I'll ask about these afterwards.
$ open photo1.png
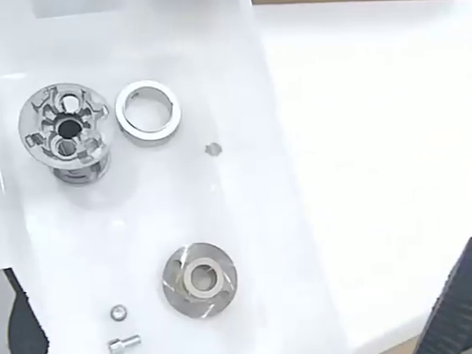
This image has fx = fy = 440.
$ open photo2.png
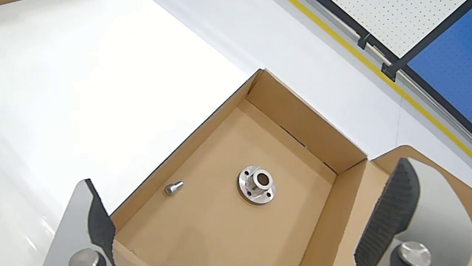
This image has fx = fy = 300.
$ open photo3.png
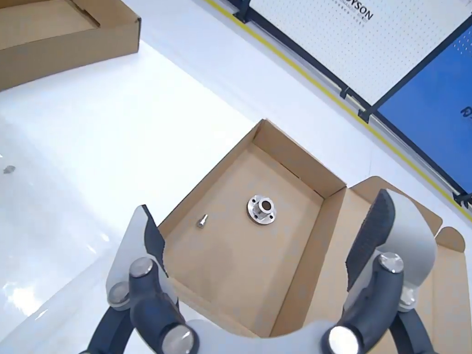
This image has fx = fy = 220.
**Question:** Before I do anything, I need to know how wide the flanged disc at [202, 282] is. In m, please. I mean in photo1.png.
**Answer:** around 0.054 metres

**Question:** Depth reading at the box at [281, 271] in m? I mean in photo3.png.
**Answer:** around 0.345 metres

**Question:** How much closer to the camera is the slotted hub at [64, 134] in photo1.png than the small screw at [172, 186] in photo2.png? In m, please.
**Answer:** 0.057 metres

